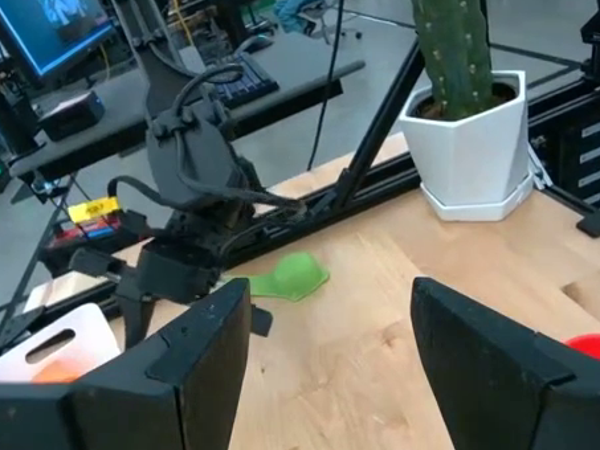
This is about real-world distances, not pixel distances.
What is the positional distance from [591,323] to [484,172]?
18.5cm

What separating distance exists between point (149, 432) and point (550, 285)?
17.62 inches

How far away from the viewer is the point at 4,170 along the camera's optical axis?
432.1cm

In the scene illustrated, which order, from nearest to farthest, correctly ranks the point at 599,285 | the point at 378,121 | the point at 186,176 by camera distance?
the point at 186,176 → the point at 599,285 → the point at 378,121

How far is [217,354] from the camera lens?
78mm

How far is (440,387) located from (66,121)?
3.262 ft

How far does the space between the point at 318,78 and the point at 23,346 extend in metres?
0.743

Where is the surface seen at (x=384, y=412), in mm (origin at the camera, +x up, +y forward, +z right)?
(-159, 362, 72)

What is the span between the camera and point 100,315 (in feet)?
1.637

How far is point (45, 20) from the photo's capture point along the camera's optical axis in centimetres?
84.4

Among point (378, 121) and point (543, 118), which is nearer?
point (378, 121)

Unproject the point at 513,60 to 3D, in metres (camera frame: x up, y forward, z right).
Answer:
(1.102, 2.893, 1.425)

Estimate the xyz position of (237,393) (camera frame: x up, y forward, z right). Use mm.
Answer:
(-38, 95, -14)

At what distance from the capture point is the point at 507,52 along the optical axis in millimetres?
2965

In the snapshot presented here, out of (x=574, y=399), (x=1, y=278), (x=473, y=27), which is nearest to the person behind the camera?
(x=574, y=399)

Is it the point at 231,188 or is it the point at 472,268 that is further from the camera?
the point at 472,268

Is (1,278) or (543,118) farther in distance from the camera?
(1,278)

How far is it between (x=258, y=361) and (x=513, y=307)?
0.257m

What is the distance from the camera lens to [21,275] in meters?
2.622

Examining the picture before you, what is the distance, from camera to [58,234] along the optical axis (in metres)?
2.006

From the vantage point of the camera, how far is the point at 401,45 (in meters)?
3.839

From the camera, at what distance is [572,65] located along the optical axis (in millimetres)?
2533

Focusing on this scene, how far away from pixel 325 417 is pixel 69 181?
0.869m
